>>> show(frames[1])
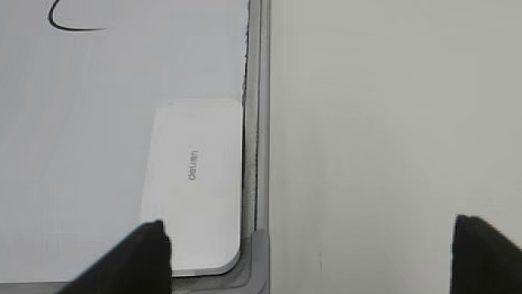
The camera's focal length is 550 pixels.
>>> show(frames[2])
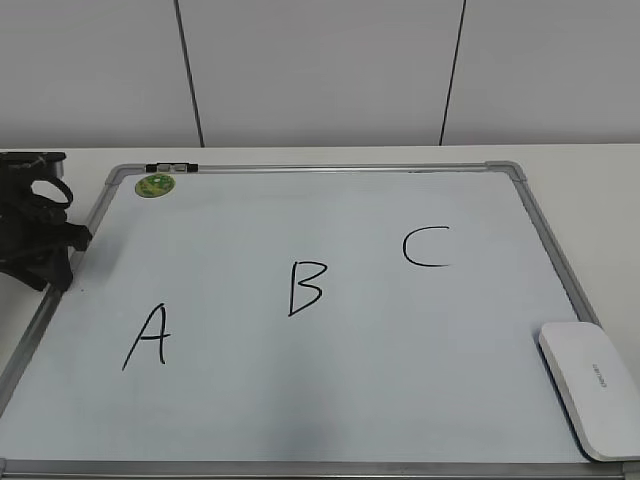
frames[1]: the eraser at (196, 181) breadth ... 66 millimetres.
